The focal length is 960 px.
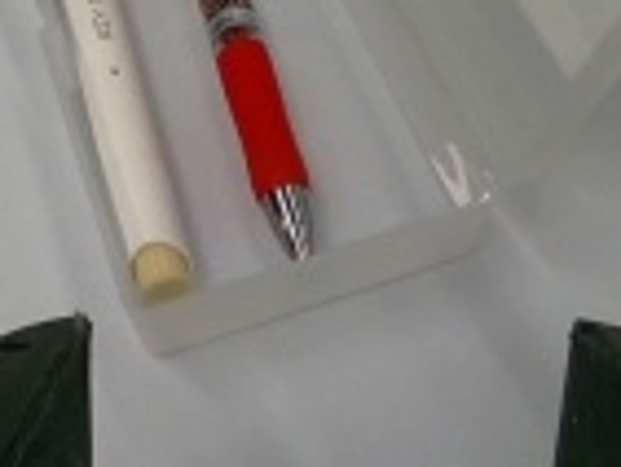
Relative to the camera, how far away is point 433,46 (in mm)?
222

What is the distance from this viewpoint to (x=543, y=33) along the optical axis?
0.17 m

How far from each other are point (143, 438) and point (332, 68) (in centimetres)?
9.4

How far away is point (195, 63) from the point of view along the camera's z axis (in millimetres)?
222

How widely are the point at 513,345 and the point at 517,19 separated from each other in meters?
0.06

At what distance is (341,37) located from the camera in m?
0.22

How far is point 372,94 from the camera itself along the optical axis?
0.22 meters

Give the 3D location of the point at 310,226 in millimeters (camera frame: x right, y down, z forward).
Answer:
(0, -1, 192)

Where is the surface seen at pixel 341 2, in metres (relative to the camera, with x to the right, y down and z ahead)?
(0.007, -0.053, 0.230)

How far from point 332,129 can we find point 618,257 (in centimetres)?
6.4

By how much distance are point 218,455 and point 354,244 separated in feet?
0.15

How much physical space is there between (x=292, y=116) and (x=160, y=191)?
1.47 inches

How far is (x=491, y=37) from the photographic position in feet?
0.67

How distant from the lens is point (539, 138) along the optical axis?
0.19 meters

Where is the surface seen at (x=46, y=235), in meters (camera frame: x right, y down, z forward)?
(-0.056, 0.000, 0.199)

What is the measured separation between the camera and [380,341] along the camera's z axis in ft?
0.60

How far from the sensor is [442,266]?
0.19 meters

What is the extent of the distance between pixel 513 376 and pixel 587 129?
0.06 m
